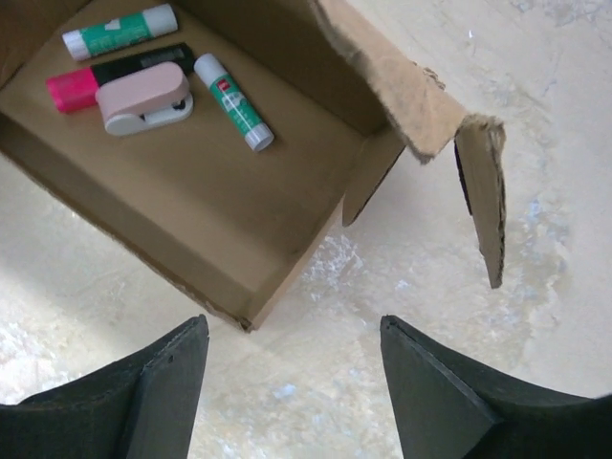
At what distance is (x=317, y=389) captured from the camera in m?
0.293

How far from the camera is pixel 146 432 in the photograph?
0.082 metres

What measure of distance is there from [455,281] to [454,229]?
4.3 centimetres

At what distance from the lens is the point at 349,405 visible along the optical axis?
11.61 inches

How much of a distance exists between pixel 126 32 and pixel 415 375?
12.74 inches

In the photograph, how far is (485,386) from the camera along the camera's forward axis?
74mm

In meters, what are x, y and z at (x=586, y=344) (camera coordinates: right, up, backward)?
(0.229, -0.094, -0.338)

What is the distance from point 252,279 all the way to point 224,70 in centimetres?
16.1

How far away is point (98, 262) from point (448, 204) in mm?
272

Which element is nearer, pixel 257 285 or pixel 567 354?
pixel 257 285

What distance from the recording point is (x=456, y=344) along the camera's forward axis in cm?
31.9

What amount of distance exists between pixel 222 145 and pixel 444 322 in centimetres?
21.9

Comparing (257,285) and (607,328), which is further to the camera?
(607,328)

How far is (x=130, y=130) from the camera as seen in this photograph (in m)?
0.304

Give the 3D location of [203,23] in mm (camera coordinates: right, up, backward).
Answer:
(-84, 167, -335)

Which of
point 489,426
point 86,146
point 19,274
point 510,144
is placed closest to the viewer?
point 489,426

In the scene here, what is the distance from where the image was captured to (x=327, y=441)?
0.287 metres

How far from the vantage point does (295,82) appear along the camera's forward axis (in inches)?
13.17

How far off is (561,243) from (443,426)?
0.335 meters

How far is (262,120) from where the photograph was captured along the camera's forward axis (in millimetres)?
314

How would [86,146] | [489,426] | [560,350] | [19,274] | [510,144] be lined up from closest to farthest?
[489,426] → [19,274] → [86,146] → [560,350] → [510,144]

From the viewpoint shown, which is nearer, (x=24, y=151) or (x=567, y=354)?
(x=24, y=151)

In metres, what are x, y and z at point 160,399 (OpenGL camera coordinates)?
(-0.032, -0.037, -0.089)
